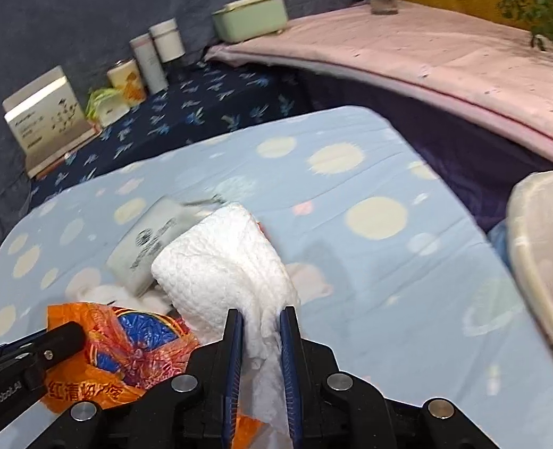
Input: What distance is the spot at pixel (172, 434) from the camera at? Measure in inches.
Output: 2.2 in
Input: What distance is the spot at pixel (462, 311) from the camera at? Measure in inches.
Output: 7.9 in
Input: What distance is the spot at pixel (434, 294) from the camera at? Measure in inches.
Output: 8.5 in
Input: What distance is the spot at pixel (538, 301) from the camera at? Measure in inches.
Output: 6.8 in
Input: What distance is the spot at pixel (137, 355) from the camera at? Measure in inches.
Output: 6.6 in
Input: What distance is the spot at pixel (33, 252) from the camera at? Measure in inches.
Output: 15.4 in
